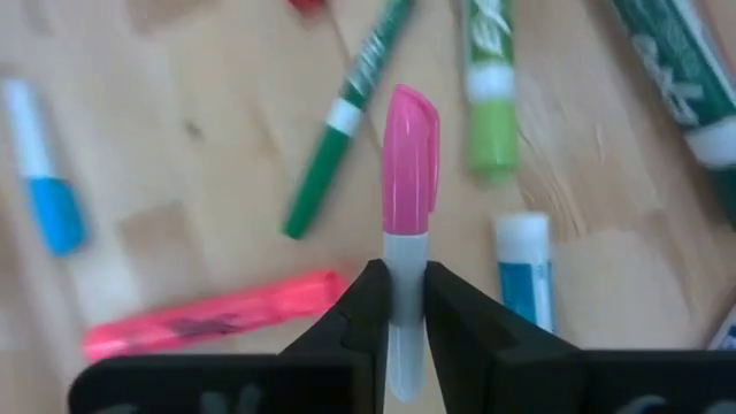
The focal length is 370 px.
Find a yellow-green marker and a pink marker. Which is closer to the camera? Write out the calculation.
Yellow-green marker: at (481, 61), depth ≈ 12.7 cm
Pink marker: at (167, 329), depth ≈ 15.5 cm
Comparison: 12.7 < 15.5
Closer: yellow-green marker
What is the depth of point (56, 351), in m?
0.18
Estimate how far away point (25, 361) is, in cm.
18.8
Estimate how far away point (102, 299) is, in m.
0.18
